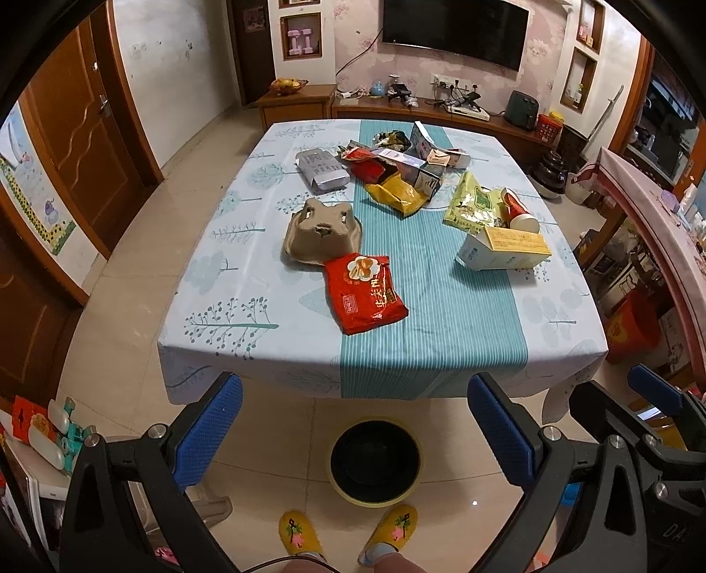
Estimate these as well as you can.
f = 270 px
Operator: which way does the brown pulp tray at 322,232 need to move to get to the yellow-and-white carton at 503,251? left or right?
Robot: right
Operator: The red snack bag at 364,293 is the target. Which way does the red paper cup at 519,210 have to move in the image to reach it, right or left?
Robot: left
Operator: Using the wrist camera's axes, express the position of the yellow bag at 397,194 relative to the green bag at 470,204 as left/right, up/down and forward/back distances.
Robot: 4.8 in to the left, 0.4 in up, 0.2 in forward
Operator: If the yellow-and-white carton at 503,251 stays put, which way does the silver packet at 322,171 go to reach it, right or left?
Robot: right
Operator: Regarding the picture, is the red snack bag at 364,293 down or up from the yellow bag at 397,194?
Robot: down
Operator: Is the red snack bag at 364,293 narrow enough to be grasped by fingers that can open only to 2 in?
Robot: no
